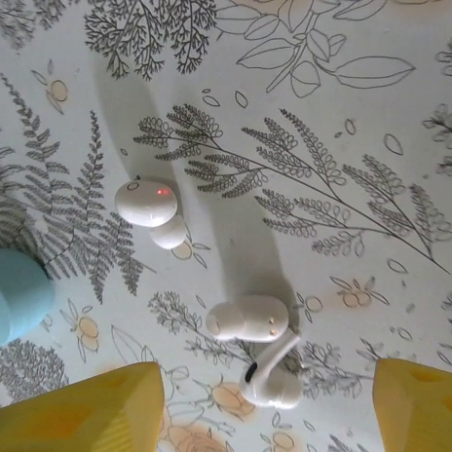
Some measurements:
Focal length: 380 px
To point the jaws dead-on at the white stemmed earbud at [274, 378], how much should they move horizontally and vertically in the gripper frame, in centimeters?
Right 0.3 cm and down 3.1 cm
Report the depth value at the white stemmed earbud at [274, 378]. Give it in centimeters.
About 13.4 cm
